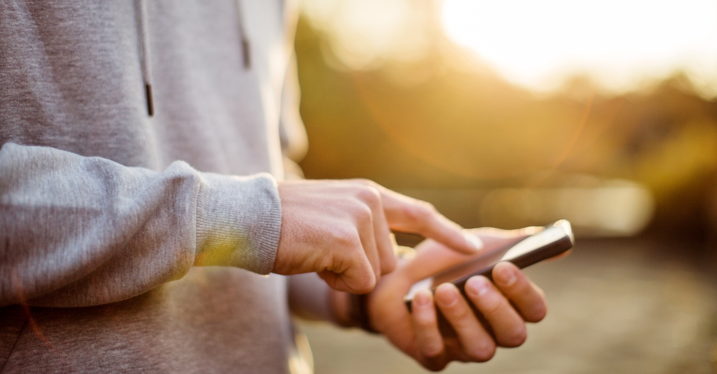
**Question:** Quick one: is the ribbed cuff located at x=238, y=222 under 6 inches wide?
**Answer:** Yes.

